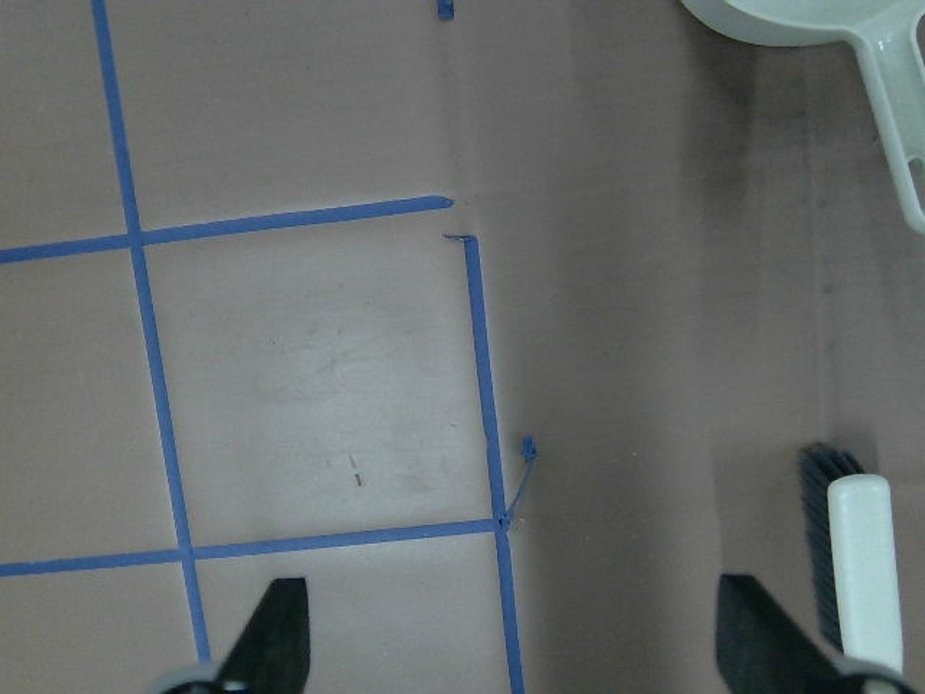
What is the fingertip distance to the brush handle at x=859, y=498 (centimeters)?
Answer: 36.2 centimeters.
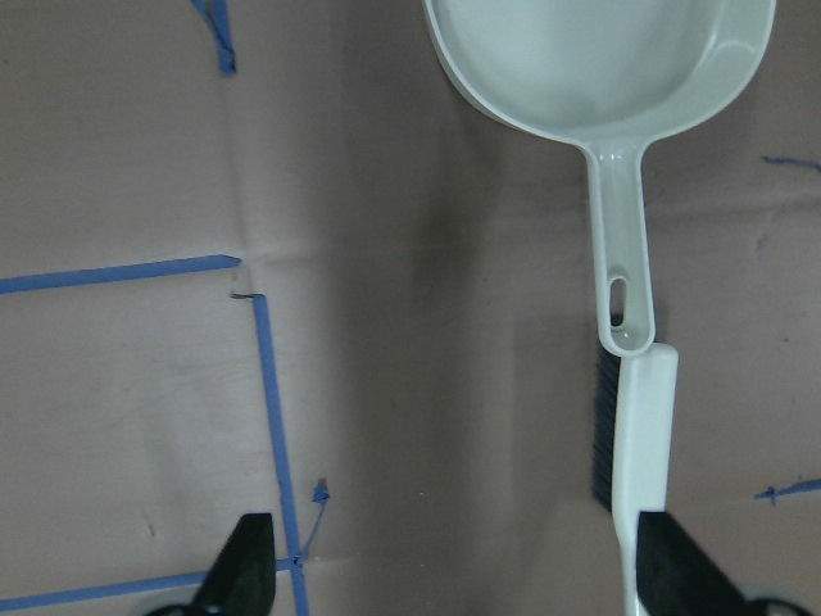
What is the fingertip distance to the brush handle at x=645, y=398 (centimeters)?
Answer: 25.6 centimeters.
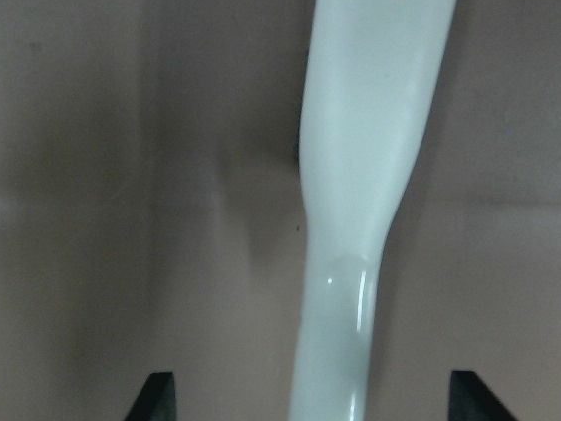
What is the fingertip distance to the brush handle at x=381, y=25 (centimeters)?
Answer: 11.5 centimeters.
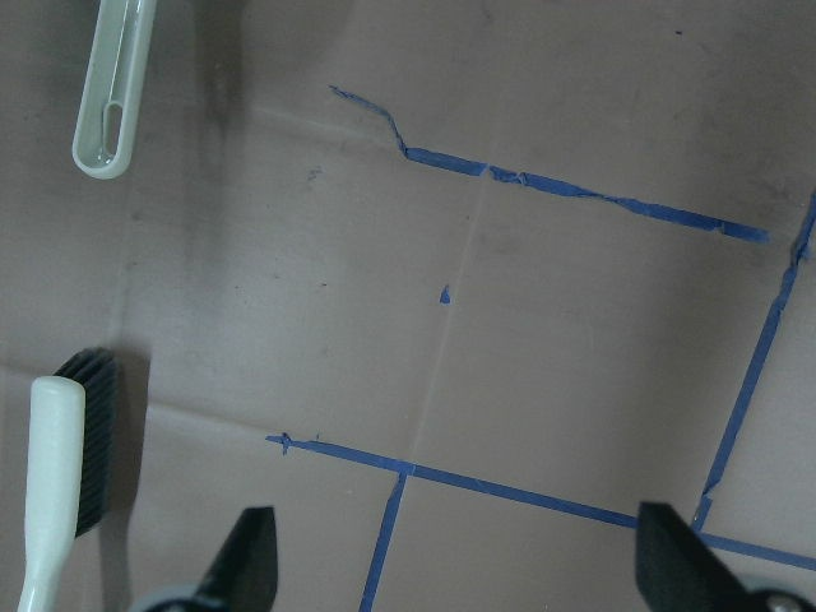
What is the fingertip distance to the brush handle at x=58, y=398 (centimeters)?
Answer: 37.0 centimeters.
